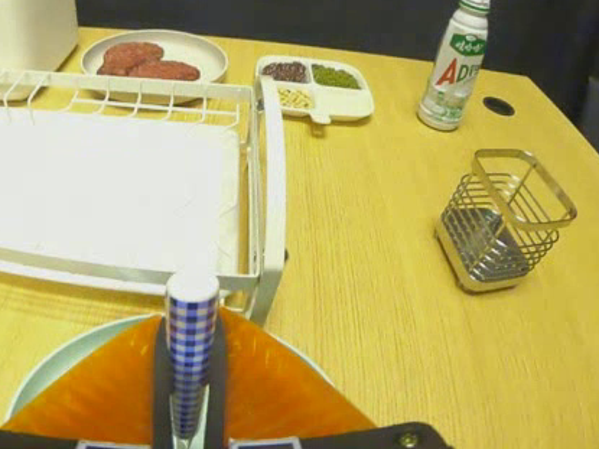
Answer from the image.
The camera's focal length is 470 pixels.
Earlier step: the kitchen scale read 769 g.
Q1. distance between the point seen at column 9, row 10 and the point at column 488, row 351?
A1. 23.3 in

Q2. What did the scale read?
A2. The scale read 769 g.

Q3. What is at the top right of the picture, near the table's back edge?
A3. It is a bottle with a green and red label.

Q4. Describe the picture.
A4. A gripper with a blue-and-white checked handle between its fingers is over a wooden table holding a white rack, a wire basket, a bottle, a divided tray and a plate of food.

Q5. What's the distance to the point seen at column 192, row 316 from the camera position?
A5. 4.3 in

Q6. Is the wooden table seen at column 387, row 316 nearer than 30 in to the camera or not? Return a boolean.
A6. true

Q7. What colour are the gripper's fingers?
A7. Orange

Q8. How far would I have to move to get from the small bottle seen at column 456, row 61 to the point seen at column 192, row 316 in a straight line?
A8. 20.6 in

